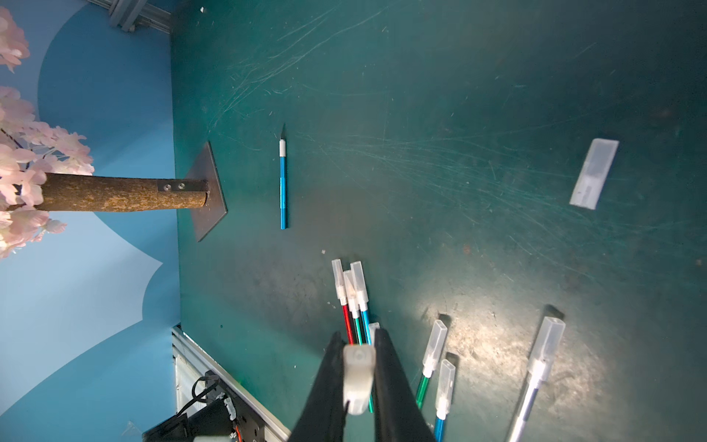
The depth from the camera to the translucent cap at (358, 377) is 8 cm.
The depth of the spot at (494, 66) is 19 cm.
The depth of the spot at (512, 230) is 19 cm.
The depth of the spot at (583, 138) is 16 cm.
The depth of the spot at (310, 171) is 31 cm.
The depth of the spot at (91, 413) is 54 cm.
